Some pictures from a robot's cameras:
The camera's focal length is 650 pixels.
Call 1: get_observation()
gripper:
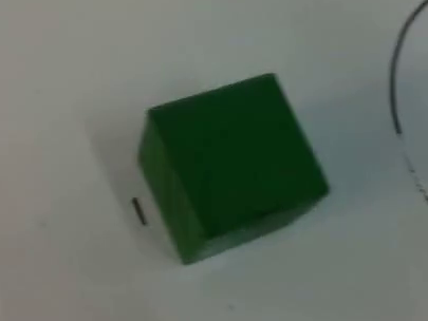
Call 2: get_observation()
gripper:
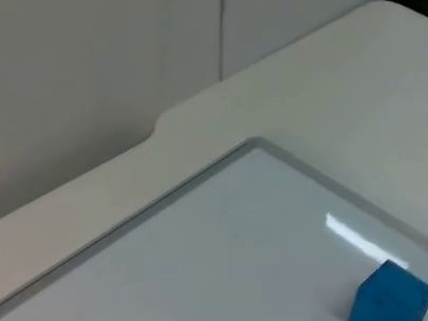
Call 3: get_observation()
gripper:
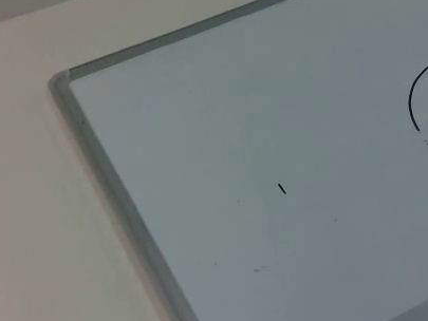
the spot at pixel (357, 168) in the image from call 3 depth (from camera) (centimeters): 50.7
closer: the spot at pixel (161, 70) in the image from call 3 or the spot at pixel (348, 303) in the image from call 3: spot at pixel (348, 303) in the image from call 3
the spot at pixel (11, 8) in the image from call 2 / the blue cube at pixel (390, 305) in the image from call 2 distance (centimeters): 41.8
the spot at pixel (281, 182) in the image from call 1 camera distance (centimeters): 22.1
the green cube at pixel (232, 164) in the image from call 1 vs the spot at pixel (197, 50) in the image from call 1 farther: spot at pixel (197, 50) in the image from call 1
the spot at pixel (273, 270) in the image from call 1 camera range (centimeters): 26.5
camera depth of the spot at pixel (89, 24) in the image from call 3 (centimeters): 69.6
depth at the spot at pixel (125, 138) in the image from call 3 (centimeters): 56.2
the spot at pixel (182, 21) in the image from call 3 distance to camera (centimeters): 68.2
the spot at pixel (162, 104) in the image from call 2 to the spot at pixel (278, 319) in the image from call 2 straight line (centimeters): 34.9
